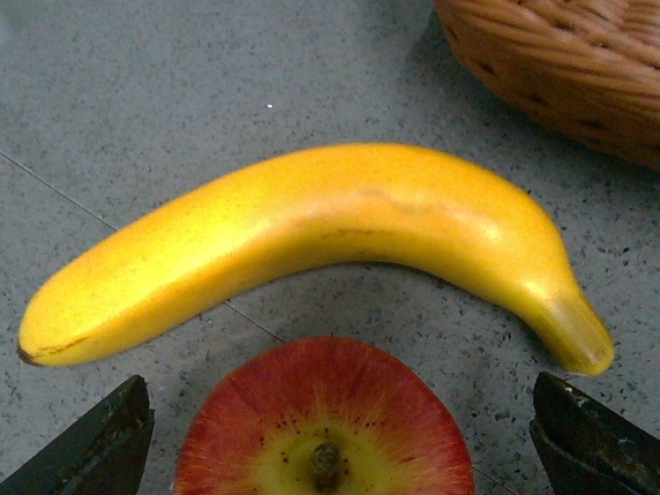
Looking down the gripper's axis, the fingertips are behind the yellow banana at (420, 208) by 5.6 cm.
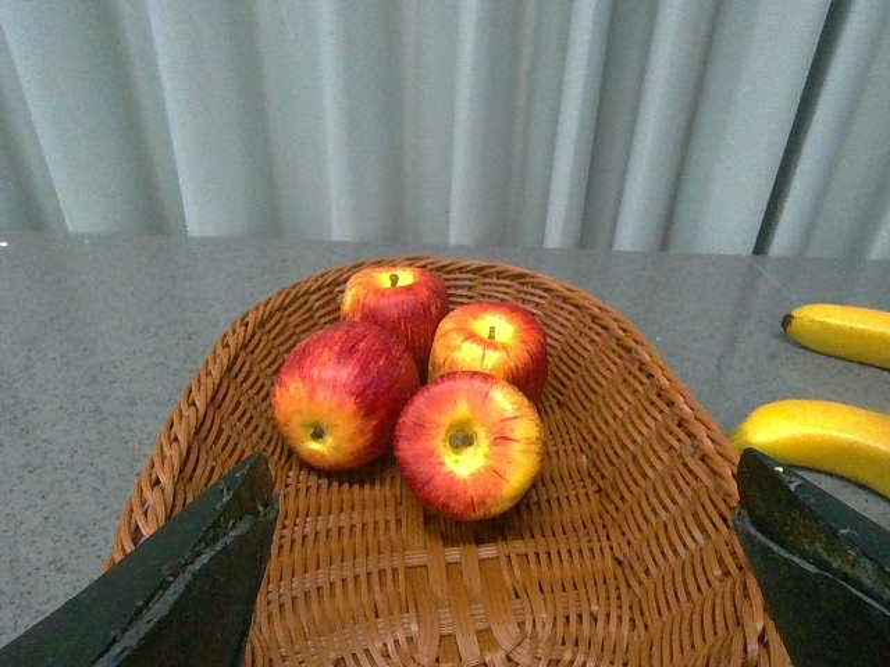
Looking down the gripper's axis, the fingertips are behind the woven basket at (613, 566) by 8.6 cm.
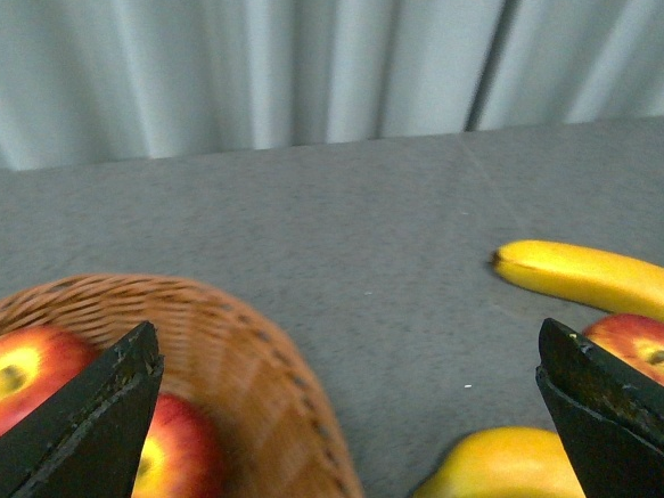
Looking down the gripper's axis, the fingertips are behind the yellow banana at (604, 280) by 18.7 cm.
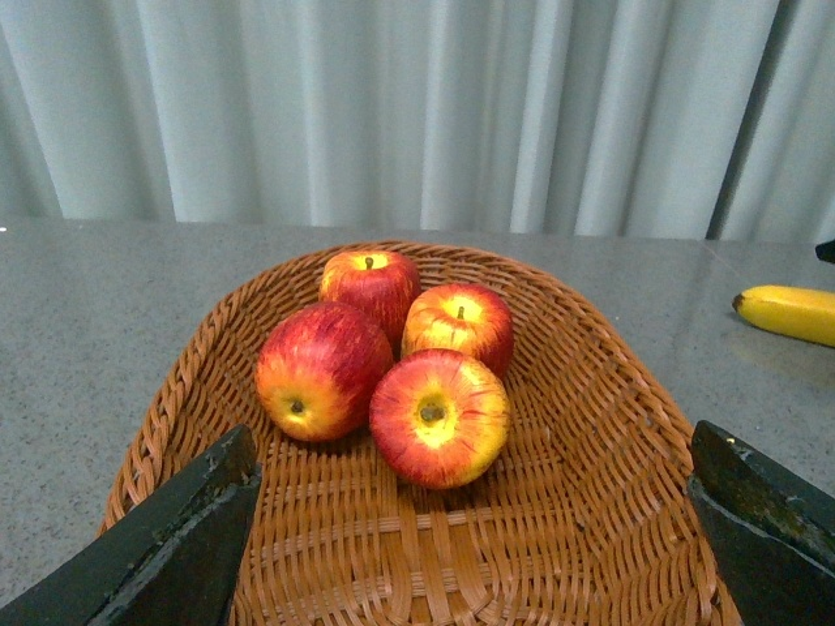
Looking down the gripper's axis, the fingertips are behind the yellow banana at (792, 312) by 29.1 cm.
